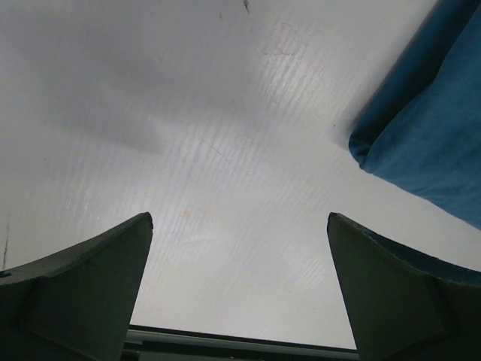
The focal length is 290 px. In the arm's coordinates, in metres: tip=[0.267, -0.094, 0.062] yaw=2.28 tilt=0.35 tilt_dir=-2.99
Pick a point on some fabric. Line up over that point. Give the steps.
Fabric: at (416, 134)
Where the gripper would land: (221, 170)
Gap right in the picture ~ 0.124 m
Gap up in the picture ~ 0.023 m
Picture right, in the arm's axes = (cos(yaw), sin(yaw)) = (cos(2.28), sin(2.28)) = (-0.651, 0.759)
Picture up, in the arm's axes = (-sin(yaw), cos(yaw)) = (-0.759, -0.651)
Move = gap right * picture right + gap up * picture up = 0.124 * (-0.651, 0.759) + 0.023 * (-0.759, -0.651) = (-0.098, 0.079) m
Goal = tip + move = (0.267, -0.094) + (-0.098, 0.079) = (0.169, -0.015) m
Distance to move = sqrt((-0.098)**2 + 0.079**2) = 0.126 m
Lined up before the move (within 0.02 m)? 0.126 >= 0.02, so no
